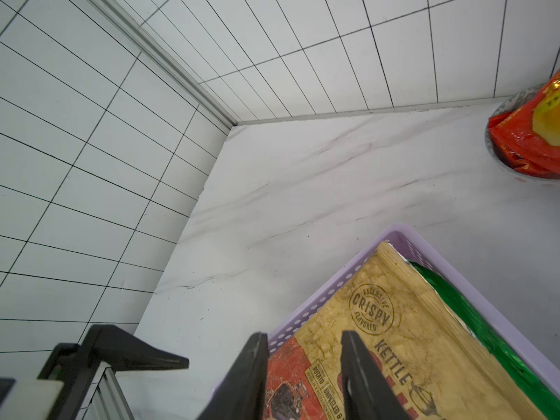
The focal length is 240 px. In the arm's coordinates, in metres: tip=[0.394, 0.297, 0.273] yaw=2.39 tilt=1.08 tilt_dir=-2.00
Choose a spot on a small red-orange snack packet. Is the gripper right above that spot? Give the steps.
Small red-orange snack packet: at (547, 128)
Going straight down, the gripper lands at: (397, 352)
Error right in the picture ≈ 0.184 m
Error up in the picture ≈ 0.188 m
Picture right, in the arm's axes = (cos(yaw), sin(yaw)) = (cos(2.39), sin(2.39)) = (-0.731, 0.683)
Picture up, in the arm's axes = (-sin(yaw), cos(yaw)) = (-0.683, -0.731)
Move = error right × picture right + error up × picture up = 0.184 × (-0.731, 0.683) + 0.188 × (-0.683, -0.731) = (-0.263, -0.012) m
Goal = tip + move = (0.394, 0.297) + (-0.263, -0.012) = (0.131, 0.285) m
Length of the move = √((-0.263)² + (-0.012)²) = 0.263 m
Lined up (within 0.02 m)? 0.263 ≥ 0.02, so no
